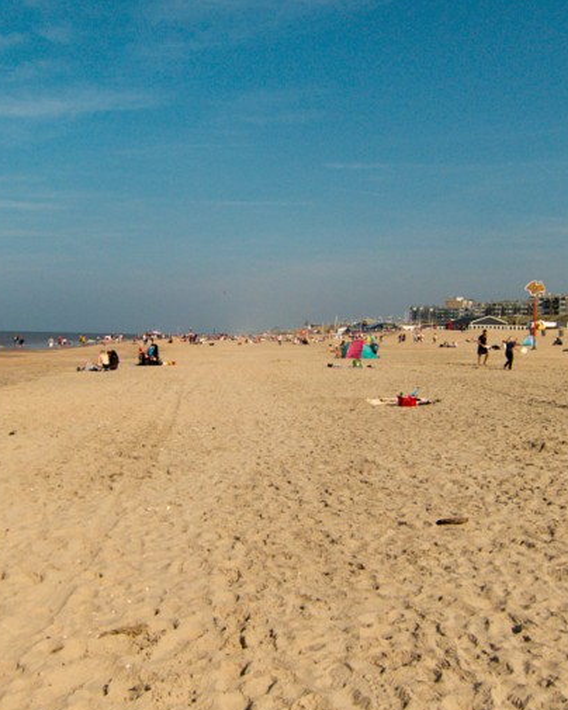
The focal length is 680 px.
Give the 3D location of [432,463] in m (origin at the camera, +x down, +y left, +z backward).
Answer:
(1.68, -2.27, -10.43)

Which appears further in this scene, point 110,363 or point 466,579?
point 110,363

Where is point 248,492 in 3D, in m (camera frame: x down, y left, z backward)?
(1.87, 0.49, -9.09)

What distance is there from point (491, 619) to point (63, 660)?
10.2 ft

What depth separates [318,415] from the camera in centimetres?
1623

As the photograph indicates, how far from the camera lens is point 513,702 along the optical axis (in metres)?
4.01

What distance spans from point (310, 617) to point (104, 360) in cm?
2948

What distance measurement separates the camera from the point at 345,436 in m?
13.1

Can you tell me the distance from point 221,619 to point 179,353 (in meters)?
54.0

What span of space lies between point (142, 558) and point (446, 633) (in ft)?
10.2

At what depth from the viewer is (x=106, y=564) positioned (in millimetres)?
6465

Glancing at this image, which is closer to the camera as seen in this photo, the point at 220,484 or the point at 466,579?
the point at 466,579

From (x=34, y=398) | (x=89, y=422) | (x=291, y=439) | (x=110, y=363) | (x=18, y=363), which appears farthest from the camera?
(x=18, y=363)

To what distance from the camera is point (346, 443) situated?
40.5 feet

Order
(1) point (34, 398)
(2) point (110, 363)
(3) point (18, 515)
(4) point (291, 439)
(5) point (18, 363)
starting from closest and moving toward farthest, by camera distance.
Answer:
(3) point (18, 515)
(4) point (291, 439)
(1) point (34, 398)
(2) point (110, 363)
(5) point (18, 363)

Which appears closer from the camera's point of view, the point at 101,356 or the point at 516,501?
the point at 516,501

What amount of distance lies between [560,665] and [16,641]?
3796 millimetres

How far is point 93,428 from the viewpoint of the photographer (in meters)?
14.8

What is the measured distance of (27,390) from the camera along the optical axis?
2469 cm

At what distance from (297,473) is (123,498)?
264 cm

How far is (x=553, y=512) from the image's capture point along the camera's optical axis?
7.67m

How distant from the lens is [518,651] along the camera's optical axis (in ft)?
15.1

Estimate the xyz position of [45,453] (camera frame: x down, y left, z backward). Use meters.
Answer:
(1.78, 4.27, -11.98)
